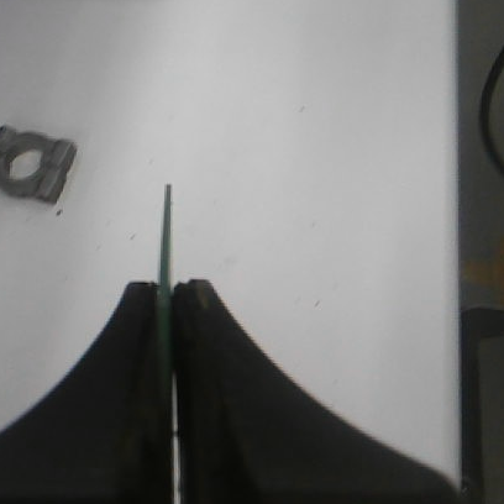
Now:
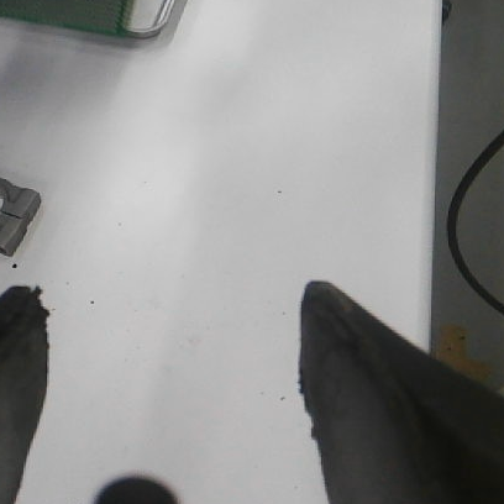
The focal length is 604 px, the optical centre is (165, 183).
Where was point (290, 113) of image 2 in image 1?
[310, 29]
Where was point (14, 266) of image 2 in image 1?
[58, 212]
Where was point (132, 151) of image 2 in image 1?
[156, 90]
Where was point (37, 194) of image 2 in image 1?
[71, 144]
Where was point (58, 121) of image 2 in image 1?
[84, 71]
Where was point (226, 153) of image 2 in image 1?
[248, 80]
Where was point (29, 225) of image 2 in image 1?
[67, 173]
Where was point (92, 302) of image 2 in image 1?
[131, 237]
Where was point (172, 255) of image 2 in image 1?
[203, 184]
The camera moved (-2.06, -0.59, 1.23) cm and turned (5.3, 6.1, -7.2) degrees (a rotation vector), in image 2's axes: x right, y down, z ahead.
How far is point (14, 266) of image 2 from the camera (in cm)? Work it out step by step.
In image 1: (58, 212)
Lens distortion: small
With the camera's turn undone = (58, 212) rotated by (-5.3, -6.1, 7.2) degrees = (-17, 251)
Shift in x = -17 - 14 = -31 px
Pixels from centre = -17 - 165 = -182 px
Depth = (focal length · move right - pixels from centre · move ahead) / shift = (604 · (-2.06) - (-182) · 1.23) / (-31) = (-1244.24 - (-223.86)) / (-31) = -1020.38 / (-31) = 32.9 cm
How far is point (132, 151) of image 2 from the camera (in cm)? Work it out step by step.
In image 1: (156, 90)
Lens distortion: small
With the camera's turn undone = (156, 90) rotated by (-5.3, -6.1, 7.2) degrees = (100, 142)
Shift in x = 100 - 132 = -32 px
Pixels from centre = 100 - 165 = -65 px
Depth = (focal length · move right - pixels from centre · move ahead) / shift = (604 · (-2.06) - (-65) · 1.23) / (-32) = (-1244.24 - (-79.95)) / (-32) = -1164.29 / (-32) = 36.4 cm
